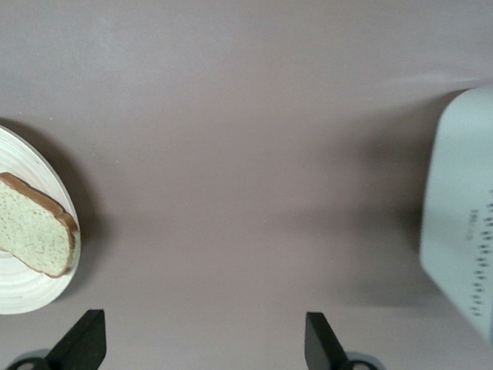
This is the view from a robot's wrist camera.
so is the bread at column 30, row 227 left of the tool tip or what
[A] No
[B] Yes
B

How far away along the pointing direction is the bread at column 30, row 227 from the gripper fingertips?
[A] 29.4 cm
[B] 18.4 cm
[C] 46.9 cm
A

